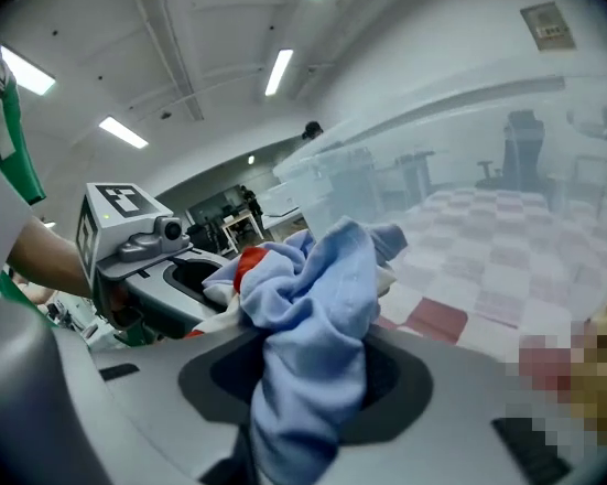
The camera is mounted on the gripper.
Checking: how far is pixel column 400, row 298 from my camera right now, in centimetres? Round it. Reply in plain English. The estimated depth of pixel column 400, row 298 from the camera is 28cm.
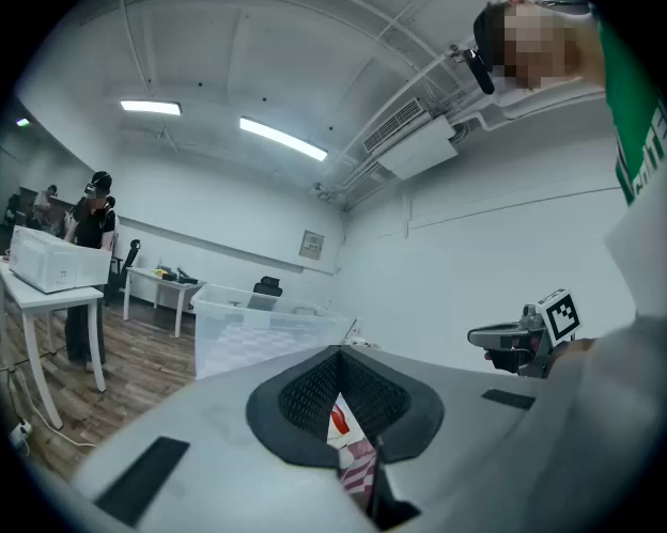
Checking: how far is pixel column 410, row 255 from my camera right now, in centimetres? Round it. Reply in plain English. The estimated depth of pixel column 410, row 255 from the camera is 195cm.
